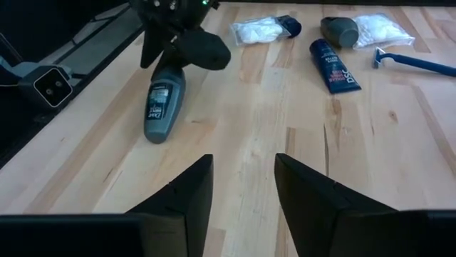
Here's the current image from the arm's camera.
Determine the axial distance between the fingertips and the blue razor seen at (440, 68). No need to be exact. 0.25 m from the fingertips.
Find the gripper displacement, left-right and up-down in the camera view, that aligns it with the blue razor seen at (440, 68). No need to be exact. 0.30 m to the right and 0.02 m up.
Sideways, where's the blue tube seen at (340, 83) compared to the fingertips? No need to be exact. About 0.15 m to the right, I think.
